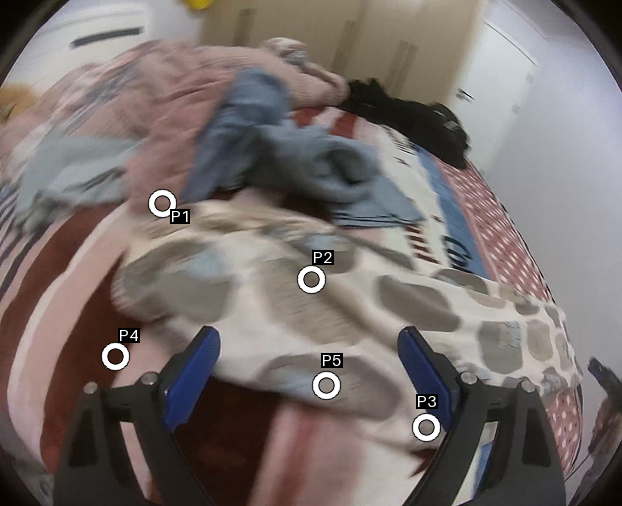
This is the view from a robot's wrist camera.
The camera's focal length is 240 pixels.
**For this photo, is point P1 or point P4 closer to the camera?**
point P4

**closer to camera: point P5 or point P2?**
point P5

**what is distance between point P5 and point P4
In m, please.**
0.176

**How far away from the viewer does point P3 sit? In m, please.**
0.144

